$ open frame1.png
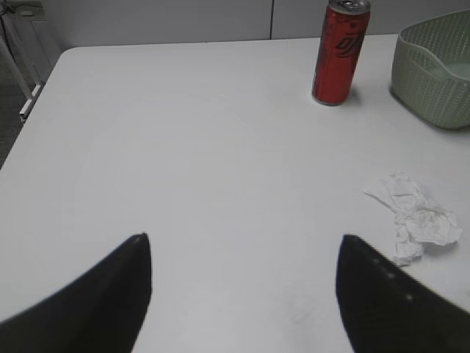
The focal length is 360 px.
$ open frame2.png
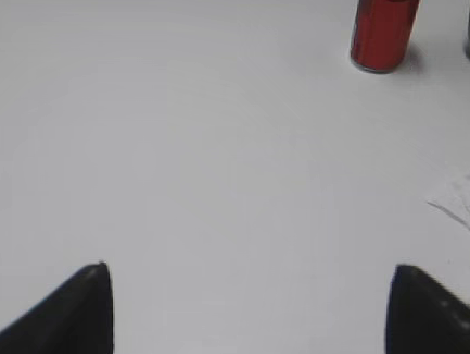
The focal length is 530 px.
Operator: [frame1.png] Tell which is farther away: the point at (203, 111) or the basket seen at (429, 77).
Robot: The point at (203, 111).
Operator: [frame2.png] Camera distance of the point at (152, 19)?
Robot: Approx. 63.5 centimeters.
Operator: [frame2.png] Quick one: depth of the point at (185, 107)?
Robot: Approx. 52.6 centimeters.
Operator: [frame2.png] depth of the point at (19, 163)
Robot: Approx. 48.2 centimeters.
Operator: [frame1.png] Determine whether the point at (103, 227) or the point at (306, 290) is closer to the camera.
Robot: The point at (306, 290).
